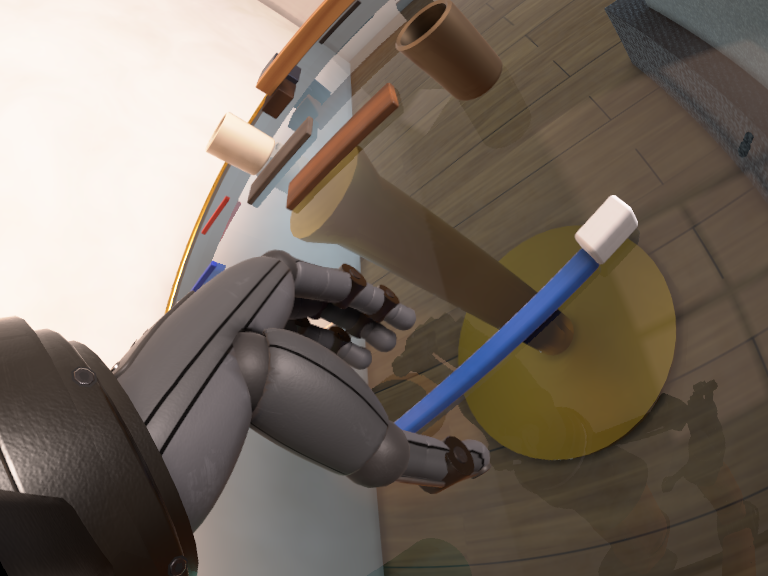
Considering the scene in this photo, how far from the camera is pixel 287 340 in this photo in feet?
0.27

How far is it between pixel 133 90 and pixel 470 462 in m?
1.54

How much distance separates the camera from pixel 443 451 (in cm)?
10.4

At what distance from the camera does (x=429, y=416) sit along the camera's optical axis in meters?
0.15

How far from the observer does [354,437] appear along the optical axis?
3.21 inches

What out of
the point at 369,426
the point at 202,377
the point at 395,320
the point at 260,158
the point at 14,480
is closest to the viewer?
the point at 14,480

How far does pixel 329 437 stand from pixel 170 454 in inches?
1.40

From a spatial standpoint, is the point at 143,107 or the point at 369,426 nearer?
the point at 369,426

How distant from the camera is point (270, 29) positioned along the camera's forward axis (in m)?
2.08

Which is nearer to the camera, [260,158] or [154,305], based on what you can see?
[260,158]

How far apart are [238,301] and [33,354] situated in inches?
2.04

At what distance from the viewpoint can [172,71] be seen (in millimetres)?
1259

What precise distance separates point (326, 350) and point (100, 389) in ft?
0.17

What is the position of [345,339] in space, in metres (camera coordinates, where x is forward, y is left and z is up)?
(0.178, 0.018, -0.024)

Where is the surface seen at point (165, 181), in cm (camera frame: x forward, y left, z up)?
(103.5, 67.2, 32.8)

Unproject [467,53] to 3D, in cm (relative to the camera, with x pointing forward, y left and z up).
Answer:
(18.6, -4.7, 13.1)

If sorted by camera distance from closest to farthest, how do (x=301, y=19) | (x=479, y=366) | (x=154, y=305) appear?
(x=479, y=366) < (x=154, y=305) < (x=301, y=19)

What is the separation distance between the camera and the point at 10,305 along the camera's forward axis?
56.4 cm

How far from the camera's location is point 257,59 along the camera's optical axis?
1.77m

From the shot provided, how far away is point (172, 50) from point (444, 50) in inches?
68.67

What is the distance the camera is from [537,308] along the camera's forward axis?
133 mm

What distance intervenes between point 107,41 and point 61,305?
1.15 metres

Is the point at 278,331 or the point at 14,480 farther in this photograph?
the point at 278,331
